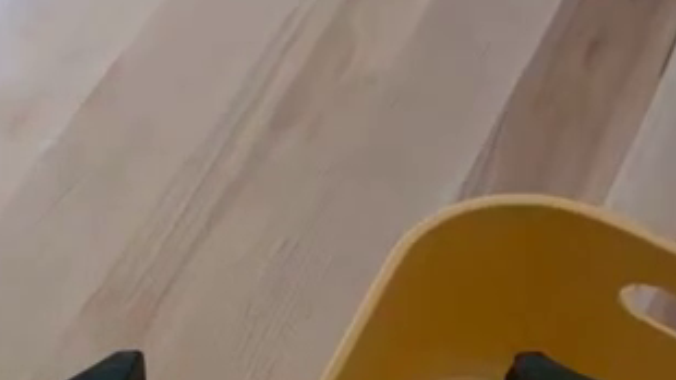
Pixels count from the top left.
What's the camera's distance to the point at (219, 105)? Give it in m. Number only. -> 0.26
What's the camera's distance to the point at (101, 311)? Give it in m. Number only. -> 0.22
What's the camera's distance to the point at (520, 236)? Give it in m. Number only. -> 0.16
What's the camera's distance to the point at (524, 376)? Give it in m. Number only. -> 0.10
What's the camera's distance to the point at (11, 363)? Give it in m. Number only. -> 0.21
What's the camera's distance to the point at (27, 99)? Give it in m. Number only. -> 0.26
